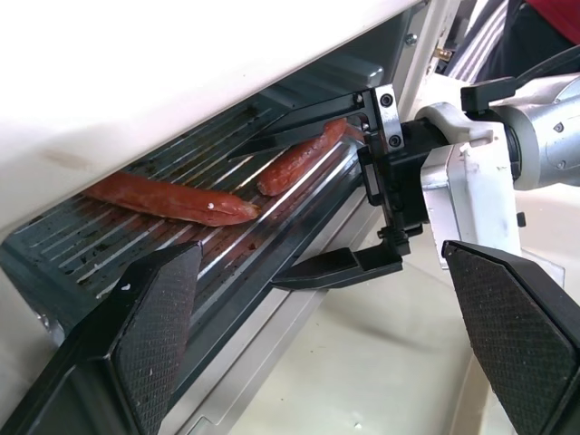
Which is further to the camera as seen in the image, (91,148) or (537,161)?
(537,161)

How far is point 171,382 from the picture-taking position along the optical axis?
3.07 inches

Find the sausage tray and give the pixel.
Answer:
(208,245)

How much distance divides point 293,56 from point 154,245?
147 mm

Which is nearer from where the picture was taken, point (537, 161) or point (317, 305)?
point (537, 161)

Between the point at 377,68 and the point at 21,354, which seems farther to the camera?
the point at 377,68

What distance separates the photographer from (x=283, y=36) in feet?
0.319

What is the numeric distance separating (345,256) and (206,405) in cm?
11.4

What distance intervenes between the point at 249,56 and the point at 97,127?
1.67 inches

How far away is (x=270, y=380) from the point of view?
0.208 metres

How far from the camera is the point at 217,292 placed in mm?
201

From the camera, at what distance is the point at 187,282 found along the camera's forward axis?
0.091 metres

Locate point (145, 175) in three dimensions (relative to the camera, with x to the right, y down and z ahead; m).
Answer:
(-0.095, -0.029, 0.234)

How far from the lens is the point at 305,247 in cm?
23.4

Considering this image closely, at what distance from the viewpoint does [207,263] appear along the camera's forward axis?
209 millimetres

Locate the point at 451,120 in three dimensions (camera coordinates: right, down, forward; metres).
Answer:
(0.073, -0.044, 0.160)

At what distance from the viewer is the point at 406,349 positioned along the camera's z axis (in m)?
0.233

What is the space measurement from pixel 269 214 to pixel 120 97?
0.562 feet
